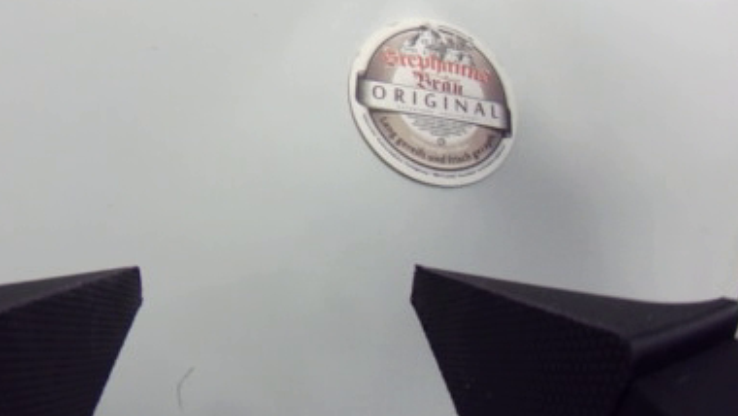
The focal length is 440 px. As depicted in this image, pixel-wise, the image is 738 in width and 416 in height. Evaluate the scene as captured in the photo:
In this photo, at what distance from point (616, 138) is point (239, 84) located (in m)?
0.246

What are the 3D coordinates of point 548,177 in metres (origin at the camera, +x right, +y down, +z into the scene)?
(0.108, -0.015, 0.248)

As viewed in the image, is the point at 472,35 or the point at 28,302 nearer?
the point at 28,302

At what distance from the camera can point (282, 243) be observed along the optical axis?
20.9 centimetres

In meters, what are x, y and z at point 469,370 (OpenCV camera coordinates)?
(0.023, 0.035, 0.091)

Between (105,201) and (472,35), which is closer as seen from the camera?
(105,201)

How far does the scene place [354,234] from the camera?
0.712 feet

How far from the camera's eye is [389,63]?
0.237 m

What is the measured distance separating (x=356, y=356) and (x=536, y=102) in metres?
0.181

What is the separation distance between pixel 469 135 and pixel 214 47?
14.8cm

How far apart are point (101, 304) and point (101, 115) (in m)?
0.161

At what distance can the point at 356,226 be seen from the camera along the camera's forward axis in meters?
0.218

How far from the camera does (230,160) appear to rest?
21.0cm

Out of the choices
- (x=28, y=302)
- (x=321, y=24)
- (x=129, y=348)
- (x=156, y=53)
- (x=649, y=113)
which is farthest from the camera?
(x=649, y=113)

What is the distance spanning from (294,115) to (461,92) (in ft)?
0.317

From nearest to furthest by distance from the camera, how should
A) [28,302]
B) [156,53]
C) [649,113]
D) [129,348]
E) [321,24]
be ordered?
[28,302] < [129,348] < [156,53] < [321,24] < [649,113]

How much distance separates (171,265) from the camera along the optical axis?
0.195 metres

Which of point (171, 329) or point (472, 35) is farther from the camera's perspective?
point (472, 35)

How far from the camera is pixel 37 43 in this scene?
19.6 cm

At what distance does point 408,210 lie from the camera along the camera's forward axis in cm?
22.5

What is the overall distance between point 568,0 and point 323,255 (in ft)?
0.846

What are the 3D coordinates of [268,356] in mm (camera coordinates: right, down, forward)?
(-45, 71, 198)

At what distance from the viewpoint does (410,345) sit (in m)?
0.214
